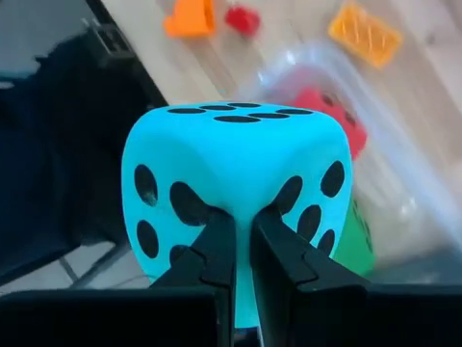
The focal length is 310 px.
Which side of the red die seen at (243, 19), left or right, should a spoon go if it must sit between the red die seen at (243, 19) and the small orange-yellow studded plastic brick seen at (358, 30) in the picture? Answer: right
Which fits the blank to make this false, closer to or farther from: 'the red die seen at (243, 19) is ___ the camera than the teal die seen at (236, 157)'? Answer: closer to
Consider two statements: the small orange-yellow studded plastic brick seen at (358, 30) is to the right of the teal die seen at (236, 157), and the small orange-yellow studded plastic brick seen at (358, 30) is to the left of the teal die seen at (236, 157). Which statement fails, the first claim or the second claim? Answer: the second claim
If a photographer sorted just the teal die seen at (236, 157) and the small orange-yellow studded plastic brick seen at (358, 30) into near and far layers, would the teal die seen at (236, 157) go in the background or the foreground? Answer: the foreground
